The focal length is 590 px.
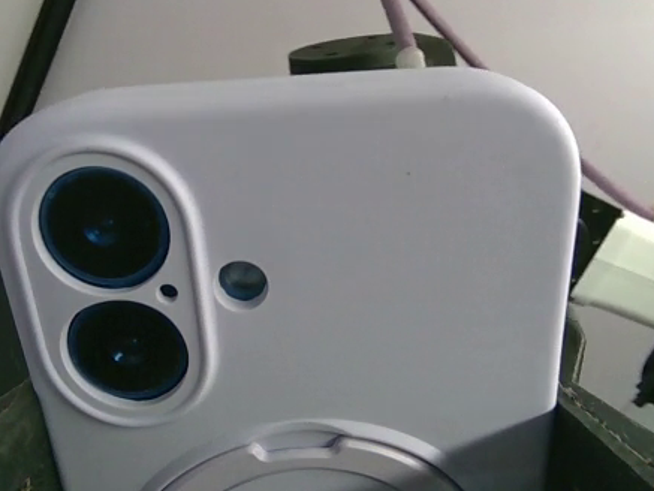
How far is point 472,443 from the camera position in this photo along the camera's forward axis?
0.090 metres

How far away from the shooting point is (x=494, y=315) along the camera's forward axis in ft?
0.272

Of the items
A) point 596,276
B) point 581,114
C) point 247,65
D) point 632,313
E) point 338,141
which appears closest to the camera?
point 338,141

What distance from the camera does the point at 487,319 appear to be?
83mm

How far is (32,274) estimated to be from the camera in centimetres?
7.7

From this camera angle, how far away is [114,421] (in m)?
0.085

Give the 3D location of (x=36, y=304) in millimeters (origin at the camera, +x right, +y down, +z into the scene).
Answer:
(-40, 8, 79)

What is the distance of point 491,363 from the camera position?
8.5cm

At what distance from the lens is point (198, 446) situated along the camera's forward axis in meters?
0.089

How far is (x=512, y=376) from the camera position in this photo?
0.283ft

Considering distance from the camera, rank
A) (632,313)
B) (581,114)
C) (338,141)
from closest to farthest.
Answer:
(338,141), (632,313), (581,114)

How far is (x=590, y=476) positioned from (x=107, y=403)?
69mm

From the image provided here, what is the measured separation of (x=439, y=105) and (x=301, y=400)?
46mm

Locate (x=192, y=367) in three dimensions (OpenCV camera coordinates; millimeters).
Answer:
(-19, 17, 83)

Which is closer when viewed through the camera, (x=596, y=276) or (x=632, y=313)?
(x=596, y=276)

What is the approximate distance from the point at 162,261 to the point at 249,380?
0.071 ft

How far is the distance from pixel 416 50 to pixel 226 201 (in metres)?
0.197

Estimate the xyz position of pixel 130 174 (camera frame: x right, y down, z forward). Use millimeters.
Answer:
(-25, -9, 73)

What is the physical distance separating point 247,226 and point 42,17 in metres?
0.866

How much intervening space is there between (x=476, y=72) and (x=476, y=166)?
0.039 ft

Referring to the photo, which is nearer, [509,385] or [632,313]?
[509,385]

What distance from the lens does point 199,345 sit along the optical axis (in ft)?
0.270
